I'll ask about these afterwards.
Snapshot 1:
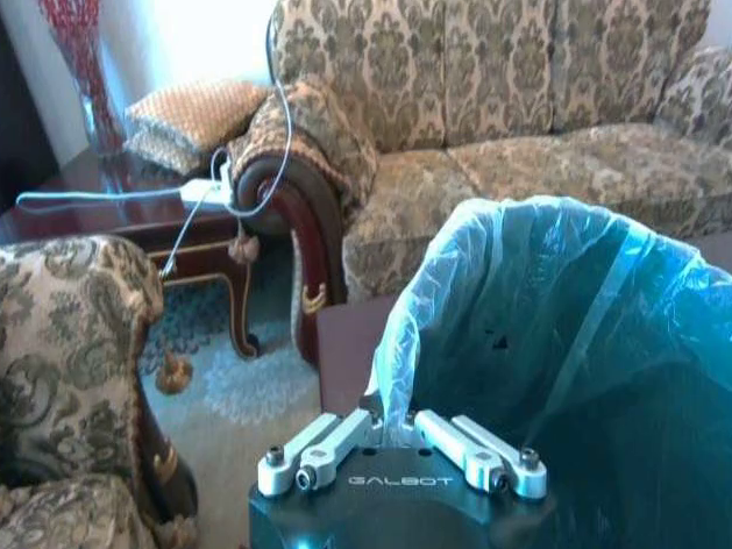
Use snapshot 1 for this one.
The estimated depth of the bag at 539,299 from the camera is 0.23 metres.
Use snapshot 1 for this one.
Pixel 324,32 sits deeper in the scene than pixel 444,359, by 1.34 metres.
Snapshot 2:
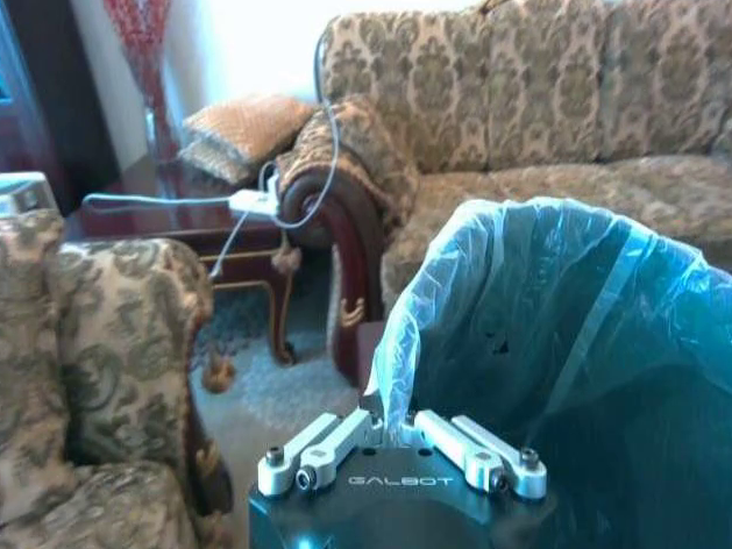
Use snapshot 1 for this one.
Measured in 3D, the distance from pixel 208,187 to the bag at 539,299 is 1.29 metres.
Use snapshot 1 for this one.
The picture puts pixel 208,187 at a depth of 1.32 metres.
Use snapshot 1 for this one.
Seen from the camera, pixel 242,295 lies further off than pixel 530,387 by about 1.15 metres.
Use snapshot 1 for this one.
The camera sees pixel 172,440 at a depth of 1.29 metres.
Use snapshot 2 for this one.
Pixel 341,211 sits 1.22 metres from the camera.
